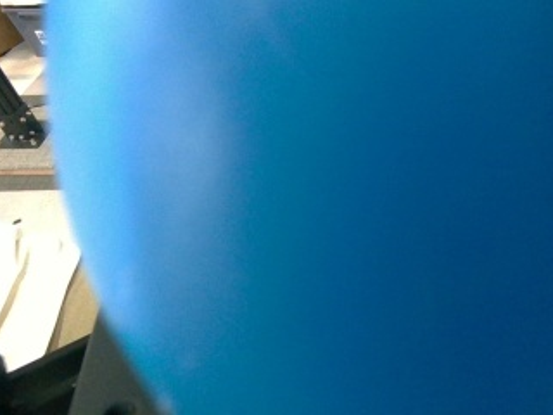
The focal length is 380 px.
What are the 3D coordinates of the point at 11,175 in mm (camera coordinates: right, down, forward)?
(-896, -108, 1307)

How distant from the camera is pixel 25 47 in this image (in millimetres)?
2039

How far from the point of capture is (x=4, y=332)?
288 millimetres

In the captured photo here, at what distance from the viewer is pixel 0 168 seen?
1330mm

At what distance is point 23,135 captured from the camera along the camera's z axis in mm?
1445

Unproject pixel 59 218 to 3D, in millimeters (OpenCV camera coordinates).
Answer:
(-656, 34, 1167)

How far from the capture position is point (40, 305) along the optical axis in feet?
1.024

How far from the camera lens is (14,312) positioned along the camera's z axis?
30.0 cm

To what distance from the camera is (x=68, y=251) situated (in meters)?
0.364

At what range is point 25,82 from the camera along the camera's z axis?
70.12 inches

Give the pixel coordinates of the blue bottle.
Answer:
(362, 208)

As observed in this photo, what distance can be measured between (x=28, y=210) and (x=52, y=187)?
10.7 centimetres
